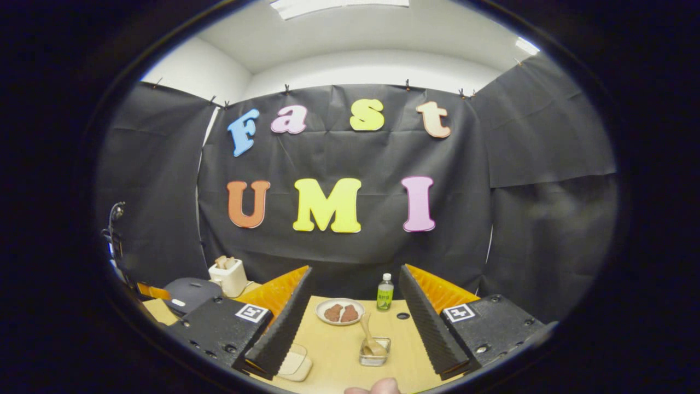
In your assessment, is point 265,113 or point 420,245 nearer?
point 420,245

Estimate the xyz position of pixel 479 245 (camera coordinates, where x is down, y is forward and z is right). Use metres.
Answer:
(0.293, 0.777, 0.729)

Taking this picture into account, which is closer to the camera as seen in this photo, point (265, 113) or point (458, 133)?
point (458, 133)

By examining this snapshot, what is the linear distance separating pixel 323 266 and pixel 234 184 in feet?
2.511

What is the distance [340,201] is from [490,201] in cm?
87.3

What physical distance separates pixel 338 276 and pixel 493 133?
4.239 ft

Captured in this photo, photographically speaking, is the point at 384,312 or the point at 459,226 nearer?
the point at 384,312

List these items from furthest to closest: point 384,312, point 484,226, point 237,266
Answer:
point 484,226 > point 237,266 > point 384,312

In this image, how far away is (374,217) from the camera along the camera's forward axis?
88.2cm

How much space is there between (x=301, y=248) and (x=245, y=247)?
37.2 centimetres

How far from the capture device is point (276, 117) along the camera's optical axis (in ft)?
3.150

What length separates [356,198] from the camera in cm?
91.0

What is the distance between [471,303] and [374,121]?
1064 millimetres

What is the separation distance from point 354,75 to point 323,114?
2.517ft

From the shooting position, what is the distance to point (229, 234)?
2.890 feet

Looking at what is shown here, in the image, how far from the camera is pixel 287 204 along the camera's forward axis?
0.914 m

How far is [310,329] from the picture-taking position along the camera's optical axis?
46.2 cm

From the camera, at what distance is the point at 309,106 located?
0.963 meters

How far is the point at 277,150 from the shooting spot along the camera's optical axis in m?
0.940

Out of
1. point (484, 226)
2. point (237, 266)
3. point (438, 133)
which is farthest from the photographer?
point (438, 133)

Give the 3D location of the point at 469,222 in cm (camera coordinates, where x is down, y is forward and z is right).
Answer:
(13.6, 80.7, 64.6)

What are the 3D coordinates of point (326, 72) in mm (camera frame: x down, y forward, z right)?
(-1465, 1300, -258)

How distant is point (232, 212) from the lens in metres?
0.893
